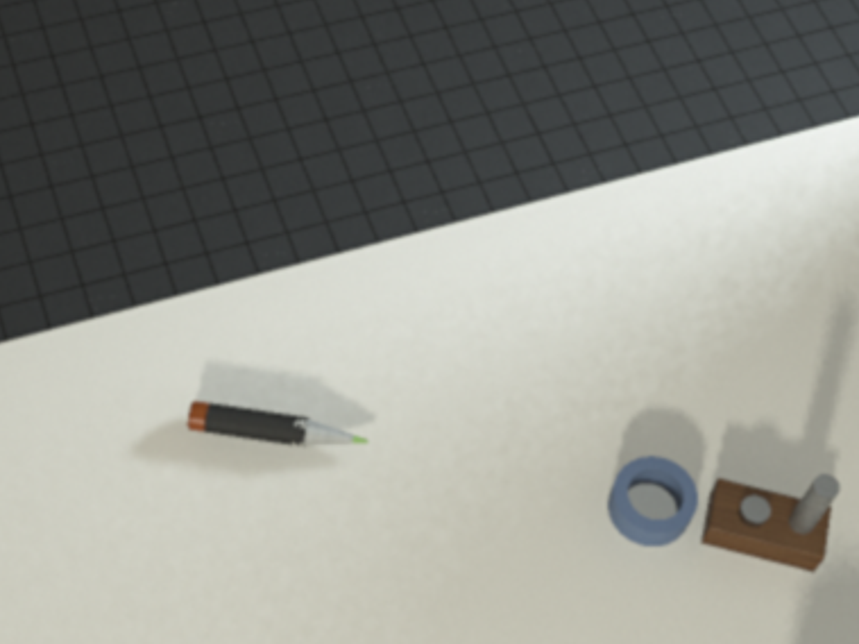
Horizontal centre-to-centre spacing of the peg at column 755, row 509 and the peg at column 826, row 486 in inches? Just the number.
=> 1.1
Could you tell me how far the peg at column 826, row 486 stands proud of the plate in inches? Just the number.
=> 1.8
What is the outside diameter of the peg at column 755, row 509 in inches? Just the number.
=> 0.7
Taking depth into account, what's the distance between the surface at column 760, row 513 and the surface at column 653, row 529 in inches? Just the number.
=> 2.4
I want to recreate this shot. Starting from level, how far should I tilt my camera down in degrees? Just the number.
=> 57
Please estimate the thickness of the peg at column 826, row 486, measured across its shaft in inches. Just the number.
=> 0.6
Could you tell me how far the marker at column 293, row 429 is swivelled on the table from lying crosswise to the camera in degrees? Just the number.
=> 7
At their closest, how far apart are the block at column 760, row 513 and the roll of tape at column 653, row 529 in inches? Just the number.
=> 0.3
